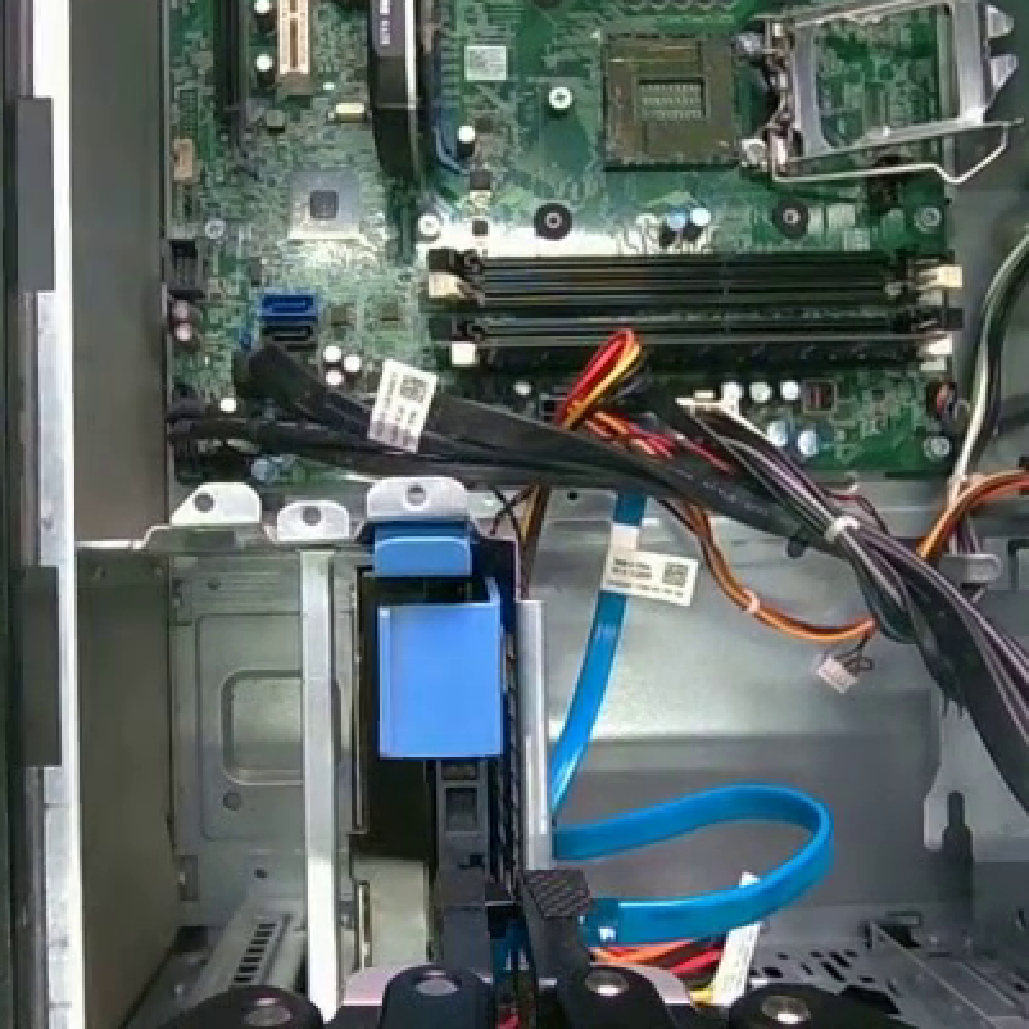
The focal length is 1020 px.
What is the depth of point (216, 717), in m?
0.324
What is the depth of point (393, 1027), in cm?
10.5
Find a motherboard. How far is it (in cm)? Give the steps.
Pixel: (650, 129)
Endpoints: (168, 187), (945, 187)
Apparent size = 945 - 168 = 777 px
Real size ≈ 24.3 cm
Distance = focal length · real size / apparent size = 1020 · 24.3 / 777 = 31.9 cm
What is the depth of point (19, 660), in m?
0.159
